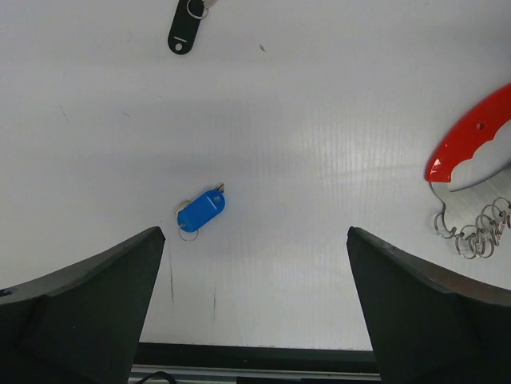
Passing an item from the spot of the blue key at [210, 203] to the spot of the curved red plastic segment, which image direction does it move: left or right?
right
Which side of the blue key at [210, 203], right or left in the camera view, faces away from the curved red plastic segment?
left
